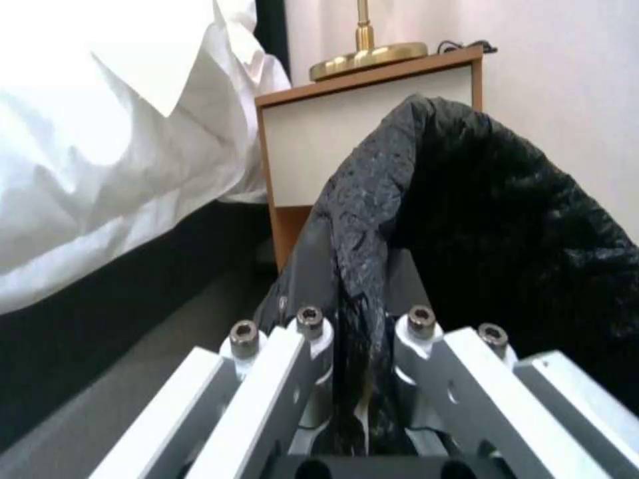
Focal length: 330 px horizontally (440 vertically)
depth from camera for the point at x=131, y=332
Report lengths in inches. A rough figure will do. 19 in
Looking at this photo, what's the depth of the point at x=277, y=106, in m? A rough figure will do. 0.59 m
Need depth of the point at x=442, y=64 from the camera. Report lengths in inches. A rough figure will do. 18 in
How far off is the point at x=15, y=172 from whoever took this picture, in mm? 304 mm
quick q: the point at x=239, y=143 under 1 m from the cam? Yes
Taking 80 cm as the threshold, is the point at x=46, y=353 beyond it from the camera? No
